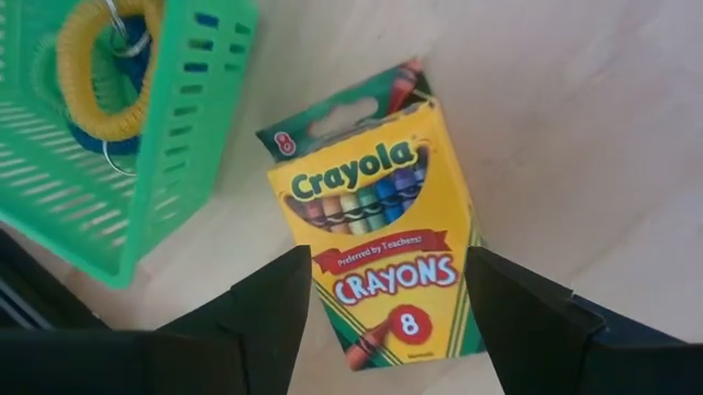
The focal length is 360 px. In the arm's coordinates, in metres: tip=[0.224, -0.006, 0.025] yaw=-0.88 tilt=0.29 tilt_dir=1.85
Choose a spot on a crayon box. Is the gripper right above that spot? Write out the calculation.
Crayon box: at (367, 179)
Spot straight below the gripper: (400, 235)
Gap right in the picture ≈ -0.012 m
Gap up in the picture ≈ 0.022 m
Picture right, in the arm's axes = (cos(yaw), sin(yaw)) = (cos(-0.88), sin(-0.88)) = (0.637, -0.771)
Picture up, in the arm's axes = (-sin(yaw), cos(yaw)) = (0.771, 0.637)
Move = gap right × picture right + gap up × picture up = -0.012 × (0.637, -0.771) + 0.022 × (0.771, 0.637) = (0.009, 0.023) m
New position = tip + move = (0.224, -0.006) + (0.009, 0.023) = (0.233, 0.017) m
Distance to move = √(0.009² + 0.023²) = 0.025 m
Lined up (within 0.02 m)? 0.025 ≥ 0.02, so no
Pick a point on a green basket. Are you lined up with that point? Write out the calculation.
Green basket: at (96, 213)
Spot straight below the gripper: (400, 235)
Gap right in the picture ≈ -0.118 m
Gap up in the picture ≈ 0.008 m
Picture right, in the arm's axes = (cos(yaw), sin(yaw)) = (cos(-0.88), sin(-0.88)) = (0.637, -0.771)
Picture up, in the arm's axes = (-sin(yaw), cos(yaw)) = (0.771, 0.637)
Move = gap right × picture right + gap up × picture up = -0.118 × (0.637, -0.771) + 0.008 × (0.771, 0.637) = (-0.069, 0.096) m
New position = tip + move = (0.224, -0.006) + (-0.069, 0.096) = (0.155, 0.090) m
Distance to move = √((-0.069)² + 0.096²) = 0.118 m
Lined up (within 0.02 m)? 0.118 ≥ 0.02, so no
